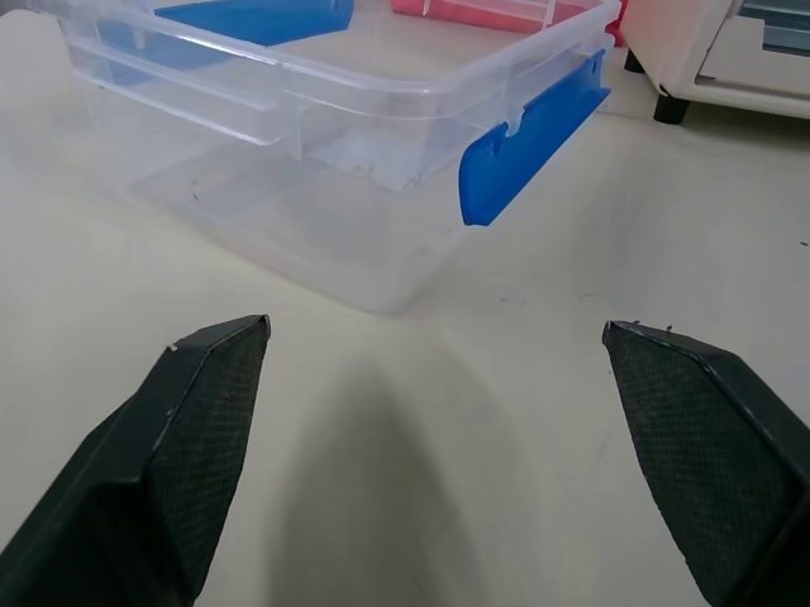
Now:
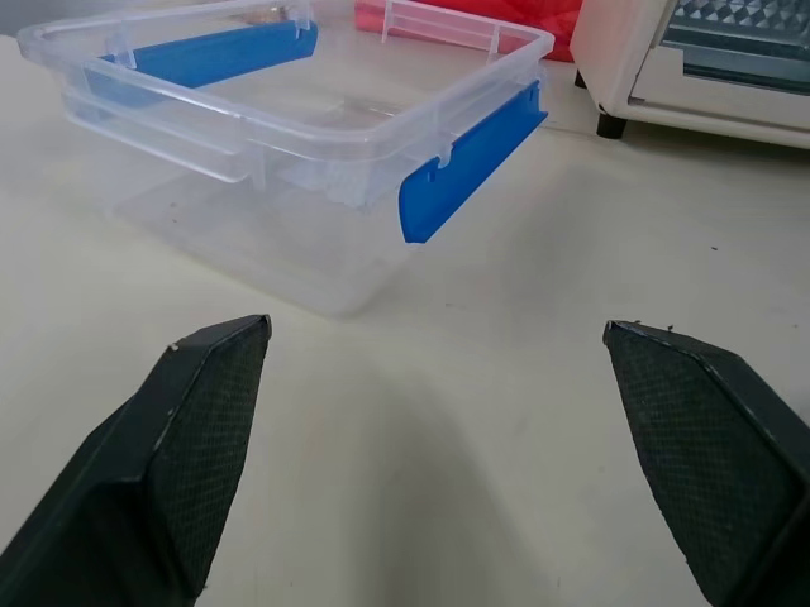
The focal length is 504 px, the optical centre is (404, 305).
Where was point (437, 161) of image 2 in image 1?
[504, 127]
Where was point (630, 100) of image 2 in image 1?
[698, 79]
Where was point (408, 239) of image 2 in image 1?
[467, 221]
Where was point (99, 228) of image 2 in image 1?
[114, 207]
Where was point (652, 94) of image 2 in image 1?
[724, 72]
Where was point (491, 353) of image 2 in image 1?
[557, 358]
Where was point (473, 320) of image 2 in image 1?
[534, 319]
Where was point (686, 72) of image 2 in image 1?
[766, 47]
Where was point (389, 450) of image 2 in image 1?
[442, 474]
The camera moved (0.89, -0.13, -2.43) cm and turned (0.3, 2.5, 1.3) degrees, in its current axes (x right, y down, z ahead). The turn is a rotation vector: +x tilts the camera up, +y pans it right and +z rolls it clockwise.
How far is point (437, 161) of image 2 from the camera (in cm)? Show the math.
Match in image 1: (504, 127)
Lens distortion: small
With the camera's turn undone = (504, 127) rotated by (-0.3, -2.5, -1.3) degrees = (477, 129)
Parallax in x = 477 - 437 = 40 px
Pixels from centre = 477 - 404 = 73 px
Depth = (focal length * move right - pixels from centre * move ahead) / parallax = (504 * 0.89 - 73 * (-2.43)) / 40 = (448.56 - (-177.39)) / 40 = 625.95 / 40 = 15.6 cm
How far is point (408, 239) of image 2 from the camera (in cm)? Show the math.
Match in image 1: (467, 221)
Lens distortion: small
With the camera's turn undone = (467, 221) rotated by (-0.3, -2.5, -1.3) degrees = (443, 223)
Parallax in x = 443 - 408 = 35 px
Pixels from centre = 443 - 404 = 39 px
Depth = (focal length * move right - pixels from centre * move ahead) / parallax = (504 * 0.89 - 39 * (-2.43)) / 35 = (448.56 - (-94.77)) / 35 = 543.33 / 35 = 15.5 cm
